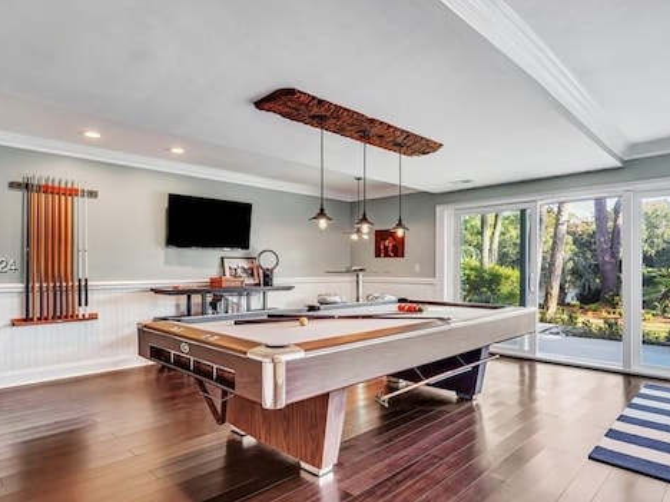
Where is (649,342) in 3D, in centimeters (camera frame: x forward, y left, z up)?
(439, -350, -102)

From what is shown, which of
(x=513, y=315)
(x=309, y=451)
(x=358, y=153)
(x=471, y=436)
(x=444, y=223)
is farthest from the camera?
(x=444, y=223)

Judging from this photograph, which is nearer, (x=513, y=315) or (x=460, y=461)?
(x=460, y=461)

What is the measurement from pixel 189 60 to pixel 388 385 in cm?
317

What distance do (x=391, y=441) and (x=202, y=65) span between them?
267cm

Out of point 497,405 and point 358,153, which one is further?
point 358,153

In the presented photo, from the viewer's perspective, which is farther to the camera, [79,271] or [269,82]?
[79,271]

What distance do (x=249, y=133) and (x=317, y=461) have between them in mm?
2651

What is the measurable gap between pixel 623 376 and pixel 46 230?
20.7ft

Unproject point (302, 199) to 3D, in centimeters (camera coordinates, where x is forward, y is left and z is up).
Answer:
(679, 49, 81)

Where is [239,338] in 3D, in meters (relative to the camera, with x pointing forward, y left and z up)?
(2.16, 0.48, -0.45)

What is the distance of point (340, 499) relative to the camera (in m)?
2.13

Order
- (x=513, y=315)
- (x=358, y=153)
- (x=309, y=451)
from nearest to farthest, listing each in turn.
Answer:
(x=309, y=451) < (x=513, y=315) < (x=358, y=153)

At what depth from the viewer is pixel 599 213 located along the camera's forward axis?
15.9ft

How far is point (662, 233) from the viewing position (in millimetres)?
4310

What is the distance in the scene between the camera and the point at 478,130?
3.48 m

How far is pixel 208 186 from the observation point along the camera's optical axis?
18.8ft

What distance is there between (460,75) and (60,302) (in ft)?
14.5

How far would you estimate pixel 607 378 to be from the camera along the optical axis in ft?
14.0

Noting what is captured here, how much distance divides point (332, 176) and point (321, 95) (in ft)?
10.4

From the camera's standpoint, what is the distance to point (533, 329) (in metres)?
3.82

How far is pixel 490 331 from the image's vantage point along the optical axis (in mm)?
3159

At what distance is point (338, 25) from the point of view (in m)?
2.07
